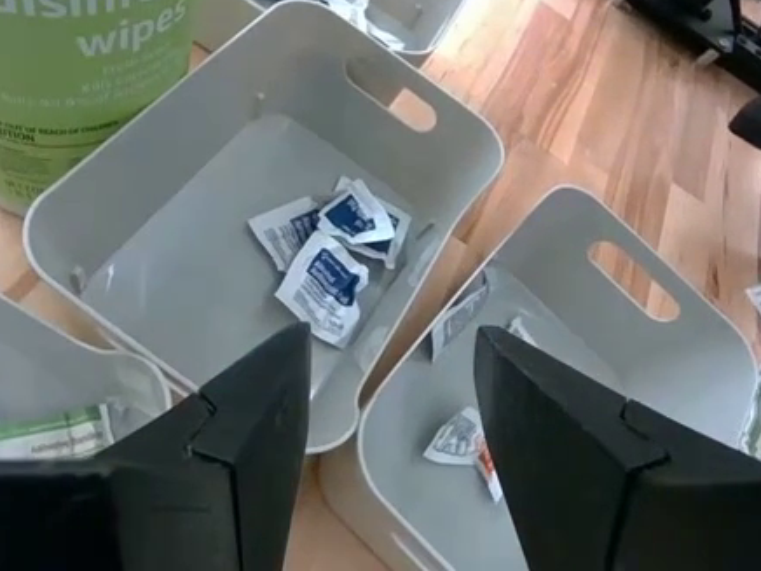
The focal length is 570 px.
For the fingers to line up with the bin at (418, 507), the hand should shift 0.02m to the right.
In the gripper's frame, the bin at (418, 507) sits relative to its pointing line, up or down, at 0.15m down.
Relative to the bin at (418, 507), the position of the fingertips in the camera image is higher.
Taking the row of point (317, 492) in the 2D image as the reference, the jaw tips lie above it.
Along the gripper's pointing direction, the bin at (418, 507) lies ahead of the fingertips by 0.12m.
